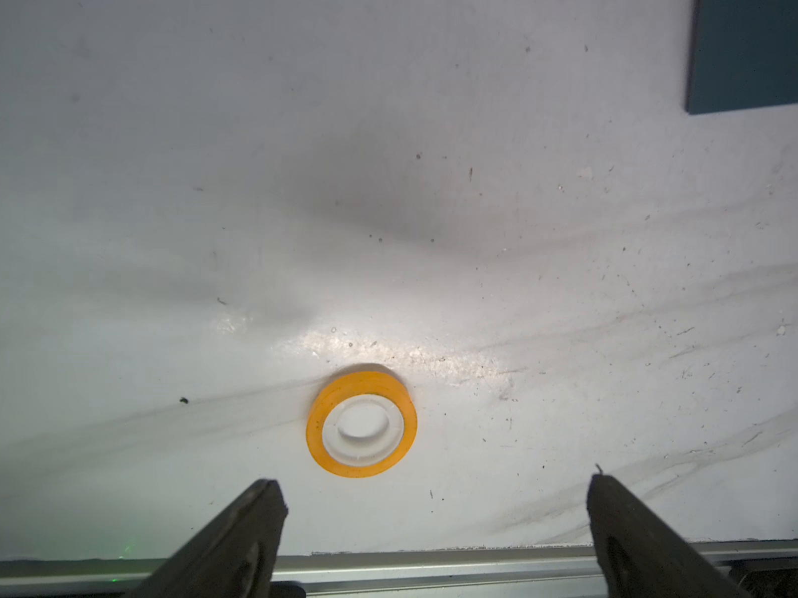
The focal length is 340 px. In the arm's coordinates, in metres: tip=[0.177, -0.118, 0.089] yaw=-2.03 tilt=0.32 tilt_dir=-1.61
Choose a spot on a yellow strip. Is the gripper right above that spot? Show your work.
Yellow strip: pixel (363, 382)
Spot straight below the gripper: (375, 355)
Error right in the image ≈ -0.007 m
Error up in the image ≈ -0.010 m
Image right, in the arm's axes = (cos(yaw), sin(yaw)) = (cos(-2.03), sin(-2.03)) = (-0.443, -0.896)
Image up, in the arm's axes = (-sin(yaw), cos(yaw)) = (0.896, -0.443)
Move = error right · image right + error up · image up = -0.007 · (-0.443, -0.896) + (-0.010) · (0.896, -0.443) = (-0.006, 0.011) m
Target = tip + move = (0.177, -0.118) + (-0.006, 0.011) = (0.171, -0.107) m
Length of the move = √((-0.006)² + 0.011²) = 0.013 m
Lined up (within 0.02 m)? 0.013 < 0.02, so yes
